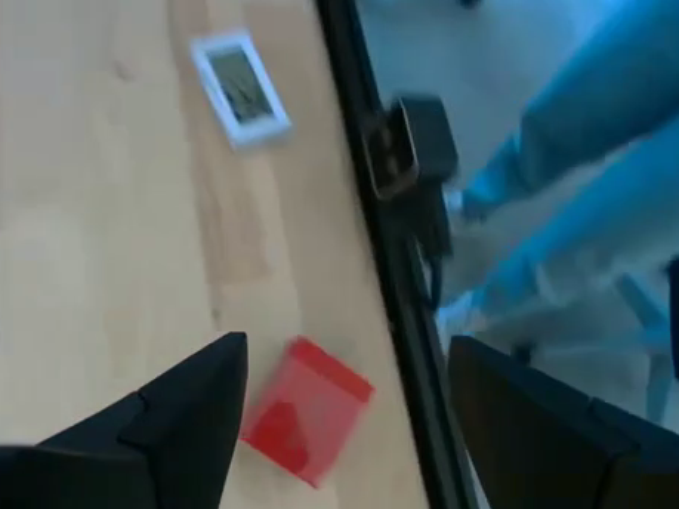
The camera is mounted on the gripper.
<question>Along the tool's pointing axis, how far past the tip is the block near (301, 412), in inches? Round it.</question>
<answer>Around 3 inches</answer>
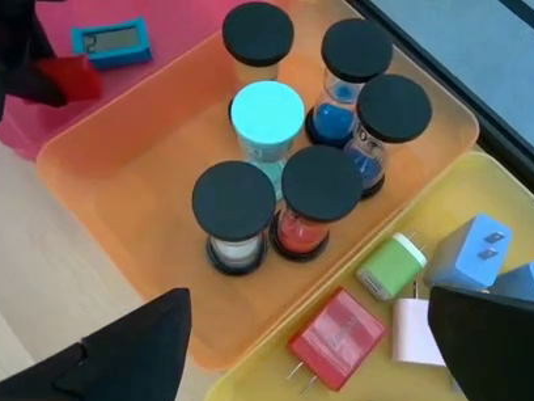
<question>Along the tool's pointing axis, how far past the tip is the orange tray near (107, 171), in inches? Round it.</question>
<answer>Around 9 inches</answer>
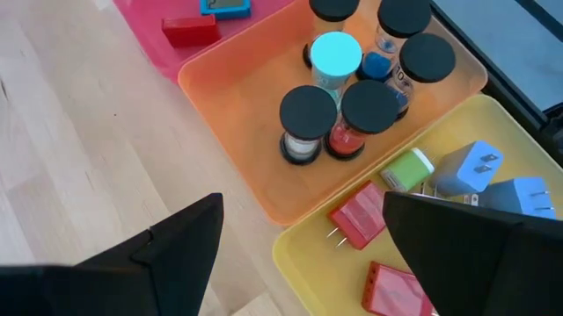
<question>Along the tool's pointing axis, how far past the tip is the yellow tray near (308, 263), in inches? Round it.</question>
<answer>Around 6 inches</answer>
